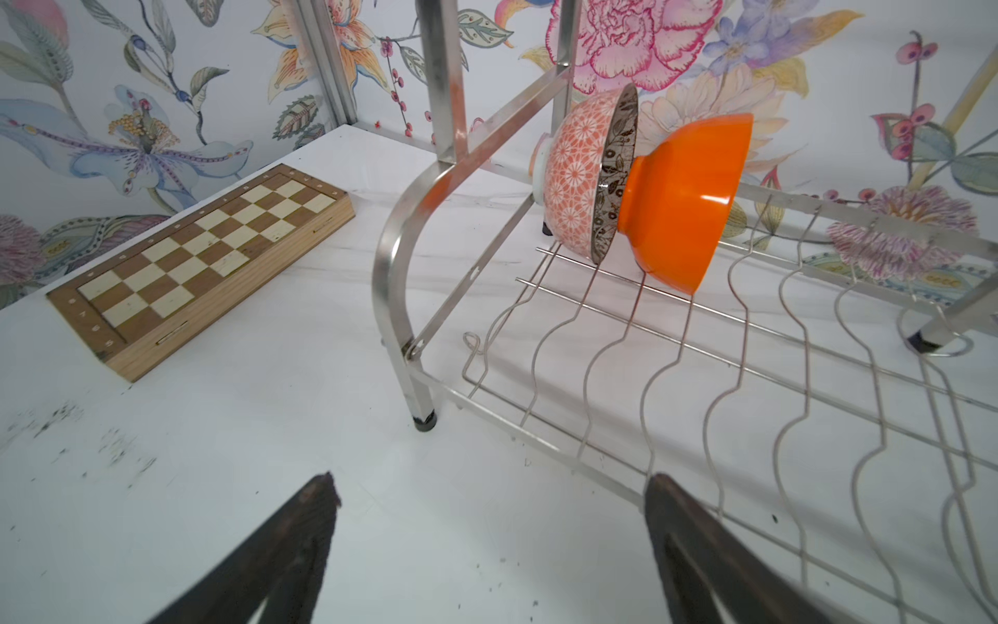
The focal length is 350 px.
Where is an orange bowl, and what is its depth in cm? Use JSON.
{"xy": [681, 187], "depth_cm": 20.6}
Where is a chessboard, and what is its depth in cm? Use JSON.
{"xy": [140, 304], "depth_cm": 28.5}
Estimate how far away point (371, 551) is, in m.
0.200
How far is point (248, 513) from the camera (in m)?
0.214
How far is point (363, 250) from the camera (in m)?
0.365
